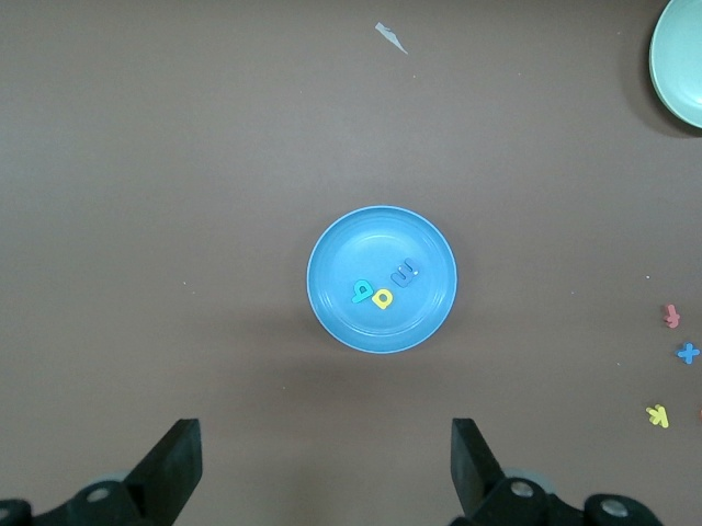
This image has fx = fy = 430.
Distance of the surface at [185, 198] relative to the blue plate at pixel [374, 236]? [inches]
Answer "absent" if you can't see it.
10.2 inches
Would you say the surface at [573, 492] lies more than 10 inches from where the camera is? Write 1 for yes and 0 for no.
1
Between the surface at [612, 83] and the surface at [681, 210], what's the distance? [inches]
7.7 inches
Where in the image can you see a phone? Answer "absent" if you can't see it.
absent
